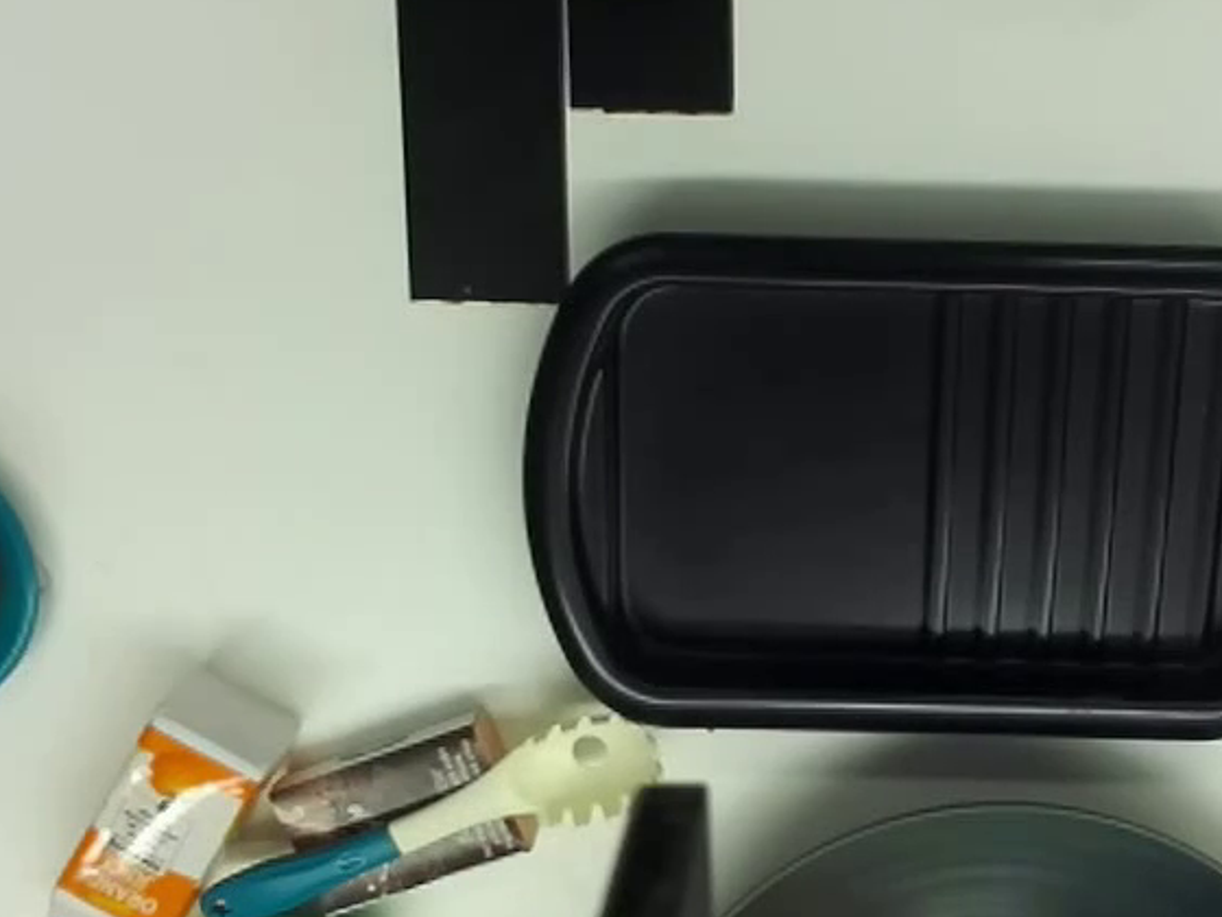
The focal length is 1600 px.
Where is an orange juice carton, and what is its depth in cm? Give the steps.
Pixel: (212, 743)
Edge pixels: (115, 784), (221, 848)
Apparent span = √((221 − 115)² + (848 − 784)²) = 124 px
Real span ≈ 3.8 cm
Distance from the camera = focal length × real span ÷ apparent span = 1600 × 3.8 ÷ 124 = 49.0 cm
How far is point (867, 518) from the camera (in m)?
0.518
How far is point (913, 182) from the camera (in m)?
0.489
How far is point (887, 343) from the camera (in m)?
0.501
